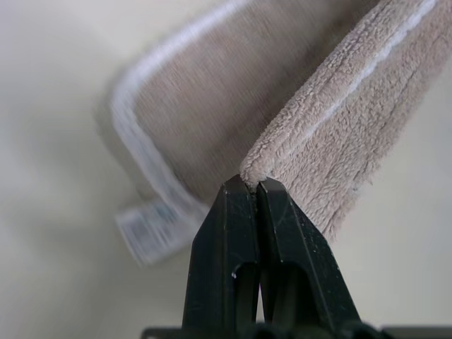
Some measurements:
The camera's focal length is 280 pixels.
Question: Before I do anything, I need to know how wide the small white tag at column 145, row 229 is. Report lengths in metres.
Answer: 0.026 m

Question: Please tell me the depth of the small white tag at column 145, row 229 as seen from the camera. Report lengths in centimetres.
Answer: 12.6 cm

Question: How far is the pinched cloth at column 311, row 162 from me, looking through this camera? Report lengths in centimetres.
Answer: 11.3 cm

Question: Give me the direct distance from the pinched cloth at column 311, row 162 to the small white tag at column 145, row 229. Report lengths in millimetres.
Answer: 78 mm

